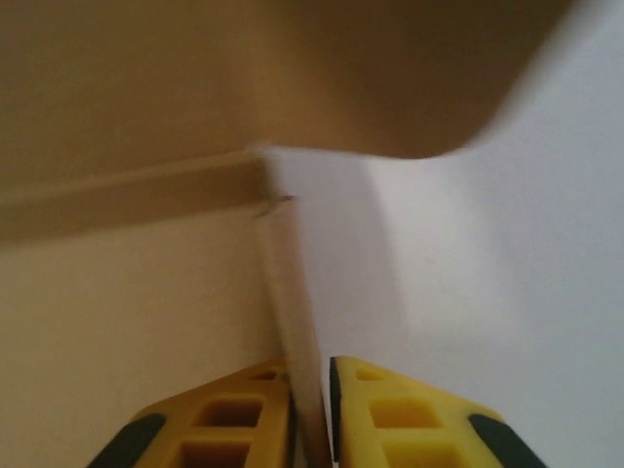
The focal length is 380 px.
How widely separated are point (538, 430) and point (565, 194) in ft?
0.245

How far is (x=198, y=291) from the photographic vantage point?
0.351 ft

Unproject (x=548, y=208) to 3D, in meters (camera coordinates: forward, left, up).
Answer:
(0.111, -0.069, 0.008)

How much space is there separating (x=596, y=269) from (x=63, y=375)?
0.158 m

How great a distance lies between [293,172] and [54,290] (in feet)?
0.243

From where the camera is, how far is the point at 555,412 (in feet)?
0.393

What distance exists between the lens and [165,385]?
0.105 meters

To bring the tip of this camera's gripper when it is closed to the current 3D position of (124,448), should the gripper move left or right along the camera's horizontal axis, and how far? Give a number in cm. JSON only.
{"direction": "left", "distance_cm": 2.9}

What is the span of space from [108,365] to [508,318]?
4.57 inches

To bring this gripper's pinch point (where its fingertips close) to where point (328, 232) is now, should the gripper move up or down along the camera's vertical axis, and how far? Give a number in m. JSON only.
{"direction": "up", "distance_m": 0.036}

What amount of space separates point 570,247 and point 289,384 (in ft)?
0.309

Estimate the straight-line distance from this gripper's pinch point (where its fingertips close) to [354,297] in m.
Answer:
0.025

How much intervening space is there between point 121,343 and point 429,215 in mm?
93

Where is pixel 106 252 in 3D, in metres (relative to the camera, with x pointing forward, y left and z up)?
(0.107, 0.058, -0.005)

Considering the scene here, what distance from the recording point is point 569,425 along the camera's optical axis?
121mm

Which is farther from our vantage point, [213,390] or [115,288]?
[115,288]

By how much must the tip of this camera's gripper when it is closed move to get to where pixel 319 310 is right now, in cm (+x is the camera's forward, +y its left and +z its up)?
(1.3, 0.0, 1.4)

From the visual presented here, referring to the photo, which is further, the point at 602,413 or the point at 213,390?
the point at 602,413

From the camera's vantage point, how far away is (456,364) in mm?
114

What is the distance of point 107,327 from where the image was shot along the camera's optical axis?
0.105m

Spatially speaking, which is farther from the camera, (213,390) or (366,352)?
(366,352)

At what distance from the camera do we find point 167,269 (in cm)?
10.7

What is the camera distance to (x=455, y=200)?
108 mm

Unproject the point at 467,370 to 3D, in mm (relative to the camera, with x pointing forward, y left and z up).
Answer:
(114, -46, -42)

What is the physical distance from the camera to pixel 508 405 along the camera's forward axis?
117 mm
